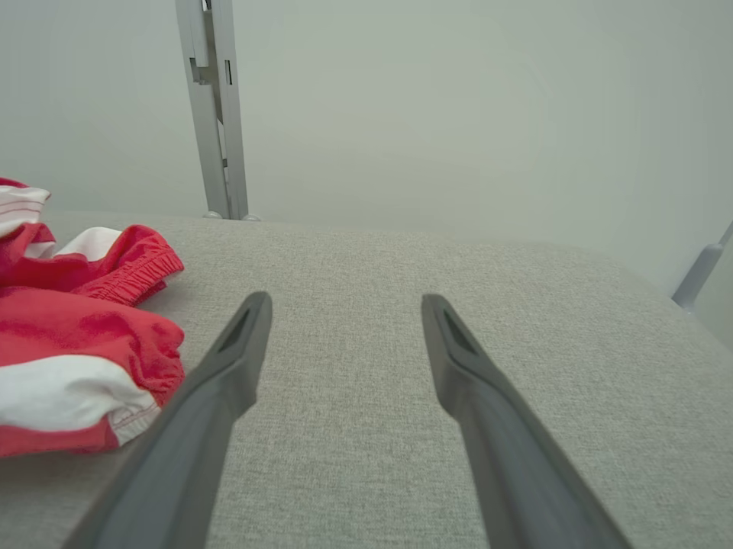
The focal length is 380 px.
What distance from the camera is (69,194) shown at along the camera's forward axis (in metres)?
0.661

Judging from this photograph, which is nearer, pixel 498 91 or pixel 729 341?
pixel 498 91

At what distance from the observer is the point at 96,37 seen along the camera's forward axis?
529 mm

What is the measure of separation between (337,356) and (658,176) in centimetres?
75.6

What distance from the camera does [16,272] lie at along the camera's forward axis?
197 millimetres

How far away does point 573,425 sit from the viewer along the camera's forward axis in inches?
8.69

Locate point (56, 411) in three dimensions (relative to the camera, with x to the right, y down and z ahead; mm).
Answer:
(-119, 53, 131)

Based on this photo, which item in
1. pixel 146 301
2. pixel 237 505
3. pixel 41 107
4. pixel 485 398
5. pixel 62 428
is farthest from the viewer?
pixel 41 107

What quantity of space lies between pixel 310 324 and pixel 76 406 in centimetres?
14.6

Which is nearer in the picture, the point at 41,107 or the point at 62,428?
the point at 62,428

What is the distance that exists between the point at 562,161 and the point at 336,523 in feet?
2.304

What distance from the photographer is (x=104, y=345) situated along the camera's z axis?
16.5cm

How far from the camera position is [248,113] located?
1.997 ft

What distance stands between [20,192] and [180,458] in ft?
0.813

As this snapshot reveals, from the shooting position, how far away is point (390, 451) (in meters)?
0.191

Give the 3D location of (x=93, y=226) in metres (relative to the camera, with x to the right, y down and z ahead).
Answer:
(-0.283, -0.051, 0.363)

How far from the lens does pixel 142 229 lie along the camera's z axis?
0.840 ft

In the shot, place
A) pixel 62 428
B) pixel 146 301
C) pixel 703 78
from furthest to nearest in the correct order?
1. pixel 703 78
2. pixel 146 301
3. pixel 62 428

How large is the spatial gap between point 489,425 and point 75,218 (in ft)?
1.522

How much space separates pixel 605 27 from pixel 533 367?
1.945ft

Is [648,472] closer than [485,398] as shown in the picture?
No

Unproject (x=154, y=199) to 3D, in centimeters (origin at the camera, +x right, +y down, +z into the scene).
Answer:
(-40.2, -14.4, 67.8)

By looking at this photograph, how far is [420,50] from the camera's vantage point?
57.6 centimetres
